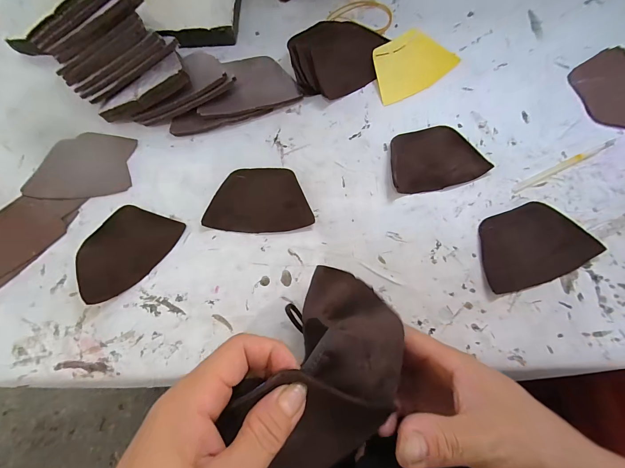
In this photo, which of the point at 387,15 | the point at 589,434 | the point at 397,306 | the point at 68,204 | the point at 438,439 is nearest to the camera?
the point at 438,439

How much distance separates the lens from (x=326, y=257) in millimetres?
298

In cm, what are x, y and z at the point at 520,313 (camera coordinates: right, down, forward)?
(18.6, 7.1, 27.1)

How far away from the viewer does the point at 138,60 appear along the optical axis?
337mm

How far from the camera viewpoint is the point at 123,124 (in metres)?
0.36

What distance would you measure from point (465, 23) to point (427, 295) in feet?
1.18

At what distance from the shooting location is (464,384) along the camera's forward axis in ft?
0.58

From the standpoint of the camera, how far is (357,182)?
1.062ft

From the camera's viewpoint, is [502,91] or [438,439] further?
[502,91]

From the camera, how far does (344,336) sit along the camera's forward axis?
0.17 meters

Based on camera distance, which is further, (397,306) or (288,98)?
(288,98)

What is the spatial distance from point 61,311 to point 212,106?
0.26 metres

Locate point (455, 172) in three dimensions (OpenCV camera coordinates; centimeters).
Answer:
(15.0, -6.5, 31.6)

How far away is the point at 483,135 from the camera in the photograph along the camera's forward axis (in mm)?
335

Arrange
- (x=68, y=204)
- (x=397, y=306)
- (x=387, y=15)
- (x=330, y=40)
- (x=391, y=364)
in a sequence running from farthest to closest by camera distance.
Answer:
(x=387, y=15)
(x=330, y=40)
(x=68, y=204)
(x=397, y=306)
(x=391, y=364)

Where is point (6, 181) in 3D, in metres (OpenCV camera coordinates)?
(-0.349, -0.060, 0.345)

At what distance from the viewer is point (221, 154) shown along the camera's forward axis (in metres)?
0.34

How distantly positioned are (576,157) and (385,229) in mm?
218

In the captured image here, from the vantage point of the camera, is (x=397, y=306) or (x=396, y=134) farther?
(x=396, y=134)

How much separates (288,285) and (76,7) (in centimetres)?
37.7

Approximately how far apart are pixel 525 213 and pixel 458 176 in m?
0.07

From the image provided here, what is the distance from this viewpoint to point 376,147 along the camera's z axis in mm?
337

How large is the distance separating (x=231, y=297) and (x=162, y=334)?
71 mm
